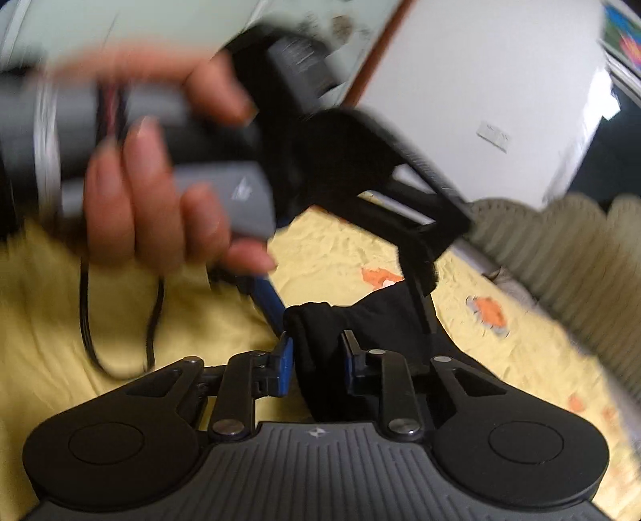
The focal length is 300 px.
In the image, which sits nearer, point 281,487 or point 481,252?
point 281,487

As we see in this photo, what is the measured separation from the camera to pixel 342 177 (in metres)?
0.140

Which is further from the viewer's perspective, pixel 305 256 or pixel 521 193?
pixel 521 193

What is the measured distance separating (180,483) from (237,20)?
1.134 meters

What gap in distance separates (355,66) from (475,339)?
1.539m

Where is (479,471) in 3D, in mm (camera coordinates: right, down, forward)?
(30, 37, 40)

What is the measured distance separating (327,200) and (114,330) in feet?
0.476

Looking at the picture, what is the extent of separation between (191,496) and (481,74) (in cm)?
172.5

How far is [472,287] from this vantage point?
1.878 feet

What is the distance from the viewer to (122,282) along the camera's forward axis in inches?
7.04

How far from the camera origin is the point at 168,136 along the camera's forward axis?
0.298 feet

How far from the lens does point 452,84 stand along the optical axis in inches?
47.76

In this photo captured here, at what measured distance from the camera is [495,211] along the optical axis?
3.928 ft

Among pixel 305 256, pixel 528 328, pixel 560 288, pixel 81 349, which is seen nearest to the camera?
pixel 81 349

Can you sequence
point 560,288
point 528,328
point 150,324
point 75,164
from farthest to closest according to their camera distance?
point 560,288 → point 528,328 → point 150,324 → point 75,164

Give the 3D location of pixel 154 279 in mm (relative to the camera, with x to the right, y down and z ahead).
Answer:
(-119, 7, 198)

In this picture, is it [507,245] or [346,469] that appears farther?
[507,245]

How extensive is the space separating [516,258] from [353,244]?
44.71 inches

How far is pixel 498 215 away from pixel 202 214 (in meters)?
1.421

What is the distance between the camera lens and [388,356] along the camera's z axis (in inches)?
3.73

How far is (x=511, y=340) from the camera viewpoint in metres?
0.426

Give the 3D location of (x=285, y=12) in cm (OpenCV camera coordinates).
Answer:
(-12.1, -97.9, 82.6)

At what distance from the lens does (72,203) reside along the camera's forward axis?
7.2 centimetres
